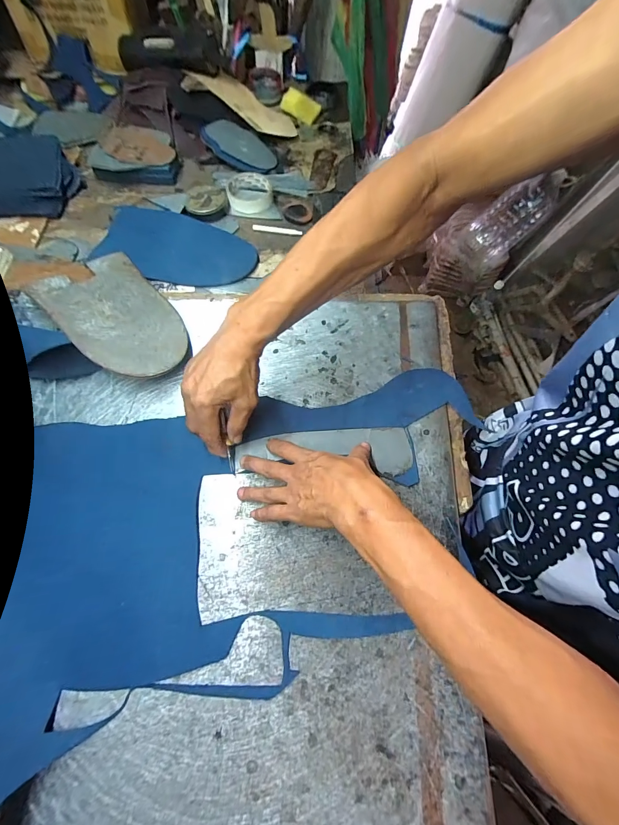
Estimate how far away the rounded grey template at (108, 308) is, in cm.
48.7
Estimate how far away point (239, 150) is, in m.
0.706
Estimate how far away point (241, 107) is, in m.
0.732
